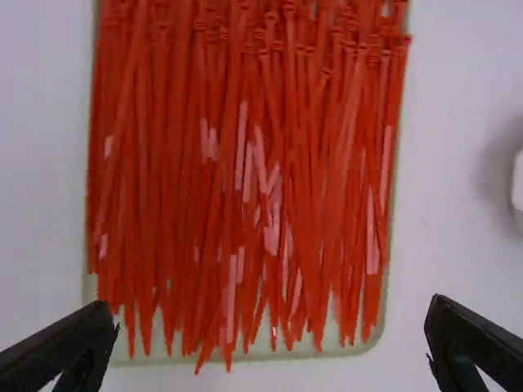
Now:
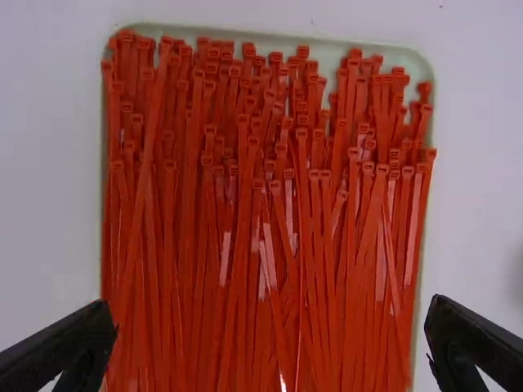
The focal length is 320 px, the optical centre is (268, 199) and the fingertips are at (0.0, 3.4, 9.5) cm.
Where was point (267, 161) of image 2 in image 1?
[257, 30]
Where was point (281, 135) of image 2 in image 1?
[270, 6]
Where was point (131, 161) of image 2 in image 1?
[124, 17]
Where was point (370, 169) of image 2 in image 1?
[352, 49]
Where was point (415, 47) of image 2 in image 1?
out of view
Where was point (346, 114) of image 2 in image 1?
out of view
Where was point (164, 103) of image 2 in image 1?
out of view
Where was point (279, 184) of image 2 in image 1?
[267, 54]
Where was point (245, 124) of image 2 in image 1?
out of view
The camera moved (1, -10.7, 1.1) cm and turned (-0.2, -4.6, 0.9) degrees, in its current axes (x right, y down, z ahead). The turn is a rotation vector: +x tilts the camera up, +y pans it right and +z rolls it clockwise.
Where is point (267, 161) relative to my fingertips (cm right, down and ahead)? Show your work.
Same point in image 1: (257, 30)
Lens distortion: small
Without the rotation = (257, 30) rotated by (0.2, 4.6, -0.9) degrees = (280, 29)
Shift in y = 29 - 161 = -132 px
Pixels from centre = 29 - 199 = -170 px
Depth = (focal length * move down - pixels from centre * move ahead) / shift = (320 * (-10.7) - (-170) * 1.1) / (-132) = (-3424 - (-187)) / (-132) = -3237 / (-132) = 24.5 cm
Right of the camera = (x - centre x) * depth / focal length = (267 - 268) * 24.5 / 320 = -0.1 cm
Down from the camera = (y - centre y) * depth / focal length = (161 - 199) * 24.5 / 320 = -2.9 cm
Offset = (right, down, depth) - fingertips = (-0.1, -2.9, 24.5) - (0.0, 3.4, 9.5) = (-0.1, -6.3, 15.0) cm
Between the fingers? no
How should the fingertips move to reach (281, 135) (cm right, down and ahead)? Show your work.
Same point in image 1: (270, 6)
Lens distortion: small
Without the rotation = (270, 6) rotated by (0.2, 4.6, -0.9) degrees = (293, 4)
Shift in y = 4 - 135 = -131 px
Pixels from centre = 4 - 199 = -195 px
Depth = (focal length * move down - pixels from centre * move ahead) / shift = (320 * (-10.7) - (-195) * 1.1) / (-131) = (-3424 - (-214.5)) / (-131) = -3209.5 / (-131) = 24.5 cm
Right of the camera = (x - centre x) * depth / focal length = (281 - 268) * 24.5 / 320 = 1.0 cm
Down from the camera = (y - centre y) * depth / focal length = (135 - 199) * 24.5 / 320 = -4.9 cm
Offset = (right, down, depth) - fingertips = (1.0, -4.9, 24.5) - (0.0, 3.4, 9.5) = (1.0, -8.3, 15.0) cm
Between the fingers? no
